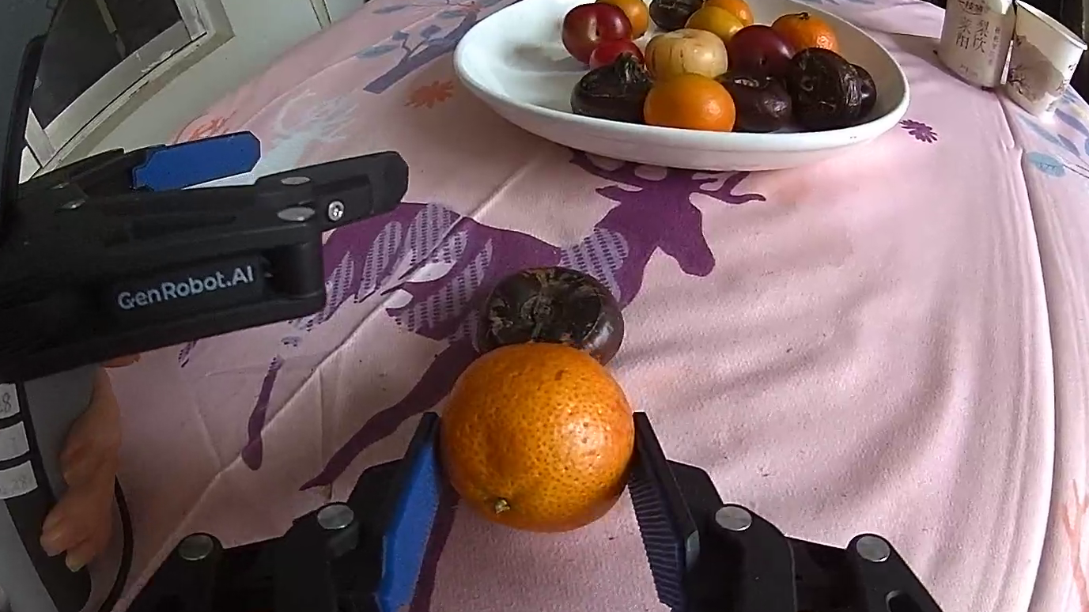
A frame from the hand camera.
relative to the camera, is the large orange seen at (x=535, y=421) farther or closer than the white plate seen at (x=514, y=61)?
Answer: Closer
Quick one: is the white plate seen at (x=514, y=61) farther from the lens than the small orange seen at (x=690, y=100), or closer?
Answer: Farther
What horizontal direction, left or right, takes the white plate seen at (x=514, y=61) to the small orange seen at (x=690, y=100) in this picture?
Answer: Right
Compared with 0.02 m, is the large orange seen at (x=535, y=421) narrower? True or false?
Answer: False
